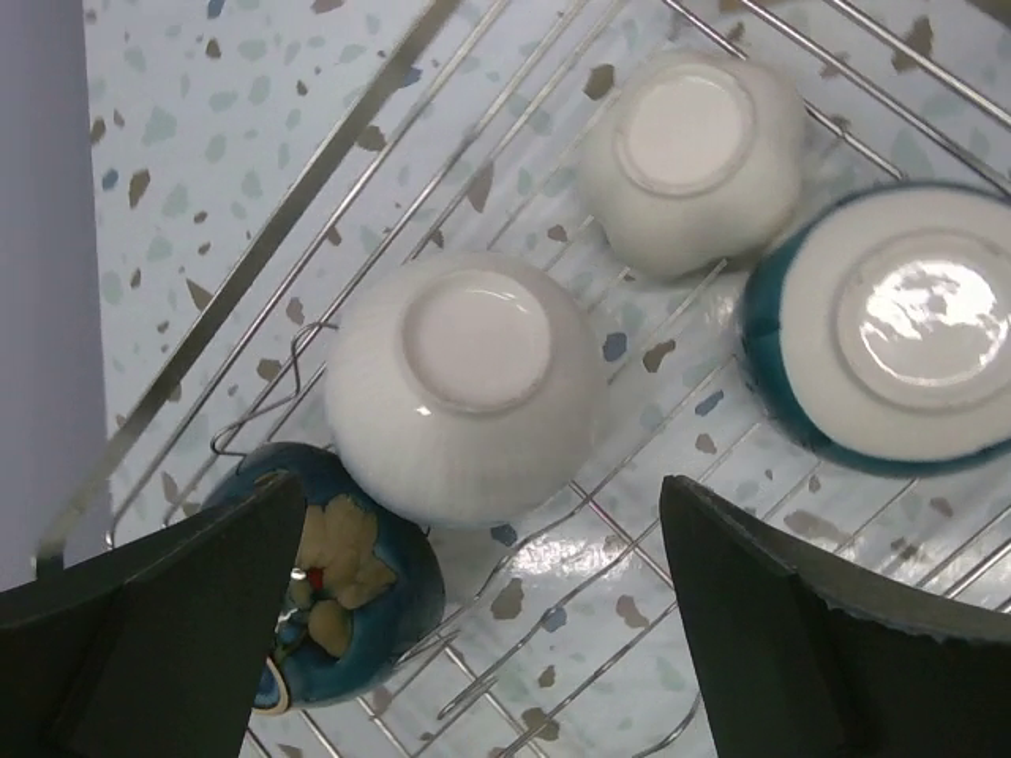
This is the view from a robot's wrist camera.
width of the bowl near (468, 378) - 107 millimeters
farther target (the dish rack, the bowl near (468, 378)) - the dish rack
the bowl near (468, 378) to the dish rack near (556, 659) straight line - 189 millimeters
